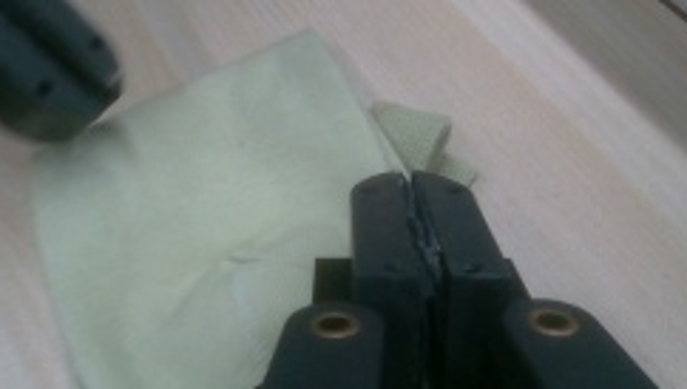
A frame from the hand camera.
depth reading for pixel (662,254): 141 mm
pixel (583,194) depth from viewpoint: 149 mm
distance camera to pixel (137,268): 124 mm
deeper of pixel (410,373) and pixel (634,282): pixel (634,282)
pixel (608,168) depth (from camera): 152 mm
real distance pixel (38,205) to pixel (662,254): 150 mm
